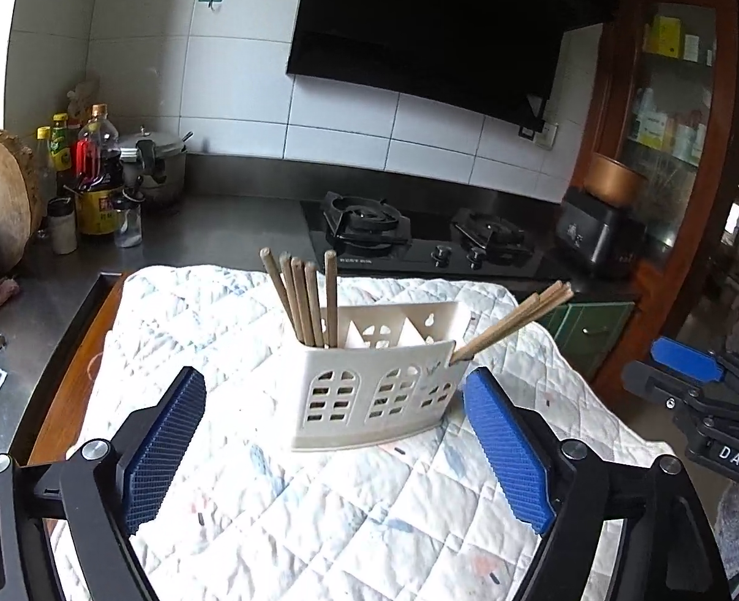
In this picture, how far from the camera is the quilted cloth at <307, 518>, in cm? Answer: about 29.9 centimeters
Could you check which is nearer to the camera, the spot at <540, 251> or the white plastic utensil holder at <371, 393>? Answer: the white plastic utensil holder at <371, 393>
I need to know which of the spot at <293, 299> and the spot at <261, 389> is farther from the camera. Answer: the spot at <261, 389>
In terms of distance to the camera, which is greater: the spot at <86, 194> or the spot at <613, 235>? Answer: the spot at <613, 235>
